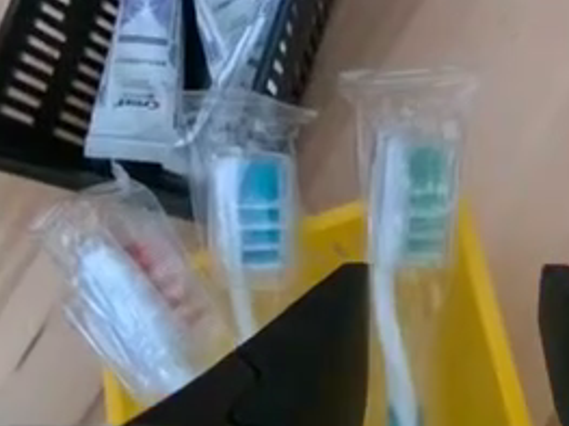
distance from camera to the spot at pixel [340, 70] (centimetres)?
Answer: 26.9
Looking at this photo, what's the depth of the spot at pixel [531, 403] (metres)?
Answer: 0.215
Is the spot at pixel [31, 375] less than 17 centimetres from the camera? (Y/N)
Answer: N.
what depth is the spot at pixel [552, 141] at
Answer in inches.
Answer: 9.0
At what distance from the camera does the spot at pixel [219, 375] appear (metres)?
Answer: 0.074
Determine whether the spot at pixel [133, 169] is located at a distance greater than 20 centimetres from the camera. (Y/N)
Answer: Y.
